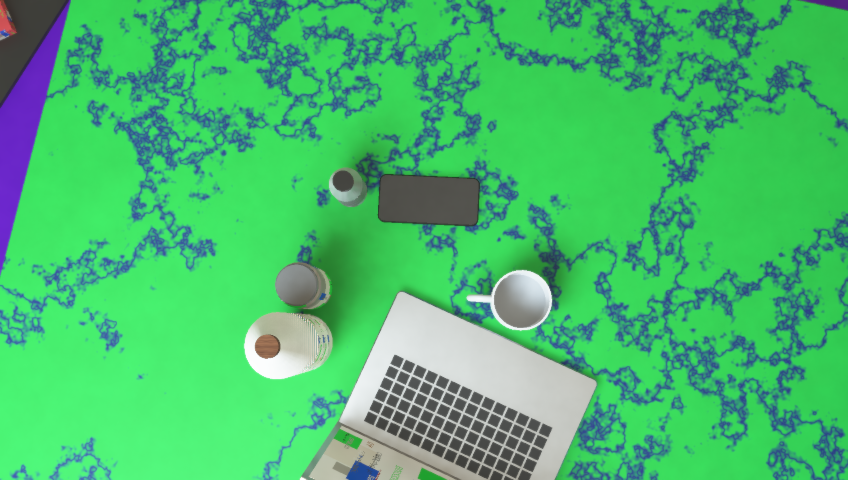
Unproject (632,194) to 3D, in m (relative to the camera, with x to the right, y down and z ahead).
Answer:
(0.322, -0.070, 1.595)

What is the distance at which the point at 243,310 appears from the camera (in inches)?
63.06

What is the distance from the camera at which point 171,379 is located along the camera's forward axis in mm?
1597

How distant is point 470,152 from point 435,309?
25.1 centimetres

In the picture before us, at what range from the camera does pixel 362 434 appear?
156.3 cm

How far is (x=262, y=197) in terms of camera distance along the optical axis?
5.299 ft

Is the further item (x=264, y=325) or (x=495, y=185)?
(x=495, y=185)

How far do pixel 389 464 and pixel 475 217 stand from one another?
15.52 inches

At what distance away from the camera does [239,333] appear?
1.60 meters

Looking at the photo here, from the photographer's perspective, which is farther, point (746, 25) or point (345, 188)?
point (746, 25)

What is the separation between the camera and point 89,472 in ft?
5.21

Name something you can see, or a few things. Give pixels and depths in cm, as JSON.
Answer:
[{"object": "bottle", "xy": [287, 344], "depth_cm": 131.8}, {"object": "laptop", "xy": [452, 405], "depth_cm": 156.6}]

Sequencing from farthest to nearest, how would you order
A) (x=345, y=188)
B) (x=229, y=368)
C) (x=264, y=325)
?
(x=229, y=368), (x=345, y=188), (x=264, y=325)

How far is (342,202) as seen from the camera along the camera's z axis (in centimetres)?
155.7

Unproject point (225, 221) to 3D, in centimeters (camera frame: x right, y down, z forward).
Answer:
(-31.0, -2.9, 161.4)

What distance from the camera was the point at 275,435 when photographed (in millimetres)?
1584

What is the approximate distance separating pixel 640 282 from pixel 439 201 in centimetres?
33.2

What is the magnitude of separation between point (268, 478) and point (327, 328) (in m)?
0.25
